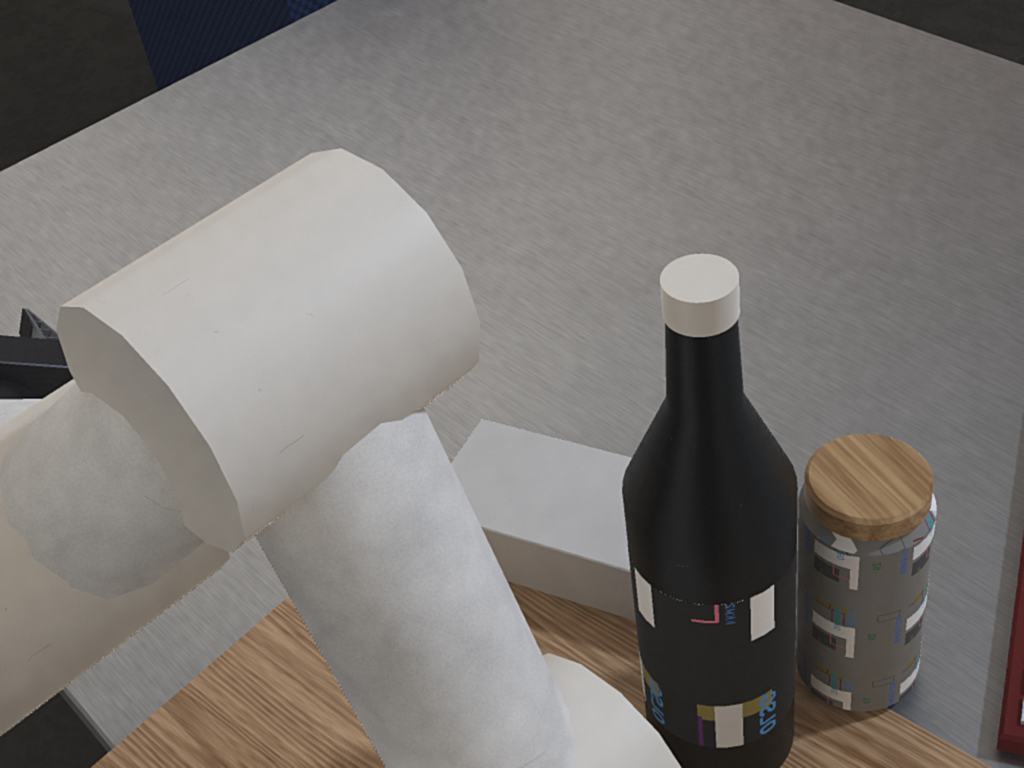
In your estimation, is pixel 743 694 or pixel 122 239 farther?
pixel 122 239

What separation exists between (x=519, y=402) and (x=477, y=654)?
43.9 cm

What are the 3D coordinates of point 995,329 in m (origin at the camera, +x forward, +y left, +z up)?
(0.938, -0.322, 0.036)

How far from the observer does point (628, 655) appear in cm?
78.1

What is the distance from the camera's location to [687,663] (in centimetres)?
64.6

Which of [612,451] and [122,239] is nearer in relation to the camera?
[612,451]

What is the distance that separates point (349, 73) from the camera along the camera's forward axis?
130.2 cm

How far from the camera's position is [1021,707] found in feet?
2.333

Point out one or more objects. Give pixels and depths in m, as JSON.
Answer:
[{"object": "bottle", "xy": [712, 541], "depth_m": 0.587}]

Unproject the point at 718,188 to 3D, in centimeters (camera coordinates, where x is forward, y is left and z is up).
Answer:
(109.6, -16.0, 15.2)

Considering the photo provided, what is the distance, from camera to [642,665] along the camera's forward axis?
689 millimetres

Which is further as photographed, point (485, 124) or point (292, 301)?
point (485, 124)

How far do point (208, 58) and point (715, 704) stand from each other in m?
1.875

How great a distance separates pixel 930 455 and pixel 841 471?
0.227 meters

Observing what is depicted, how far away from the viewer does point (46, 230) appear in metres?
1.171

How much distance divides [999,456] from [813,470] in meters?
0.246

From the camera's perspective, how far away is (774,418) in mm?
903

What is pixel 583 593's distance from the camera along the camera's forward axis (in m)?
0.803
